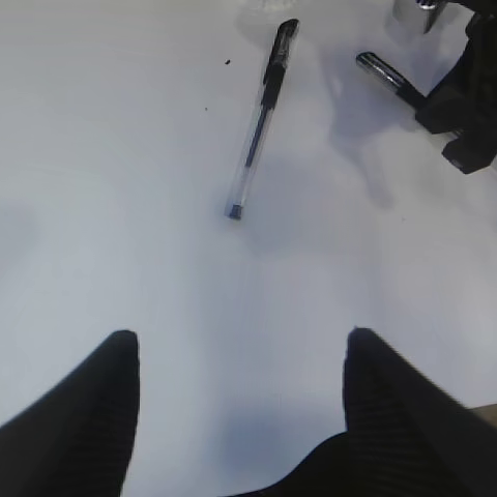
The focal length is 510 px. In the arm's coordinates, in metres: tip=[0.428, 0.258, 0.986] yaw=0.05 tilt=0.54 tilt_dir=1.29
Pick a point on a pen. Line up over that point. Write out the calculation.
Pen: pixel (287, 31)
Going straight down, the gripper lands at: (175, 325)
Error right in the picture ≈ 0.073 m
Error up in the picture ≈ 0.206 m
Picture right, in the arm's axes = (cos(yaw), sin(yaw)) = (cos(0.05), sin(0.05)) = (0.999, 0.050)
Picture up, in the arm's axes = (-sin(yaw), cos(yaw)) = (-0.050, 0.999)
Move = error right · picture right + error up · picture up = 0.073 · (0.999, 0.050) + 0.206 · (-0.050, 0.999) = (0.063, 0.209) m
Goal = tip + move = (0.428, 0.258) + (0.063, 0.209) = (0.491, 0.467) m
Length of the move = √(0.063² + 0.209²) = 0.218 m
Already lined up (within 0.02 m)? 0.218 ≥ 0.02, so no
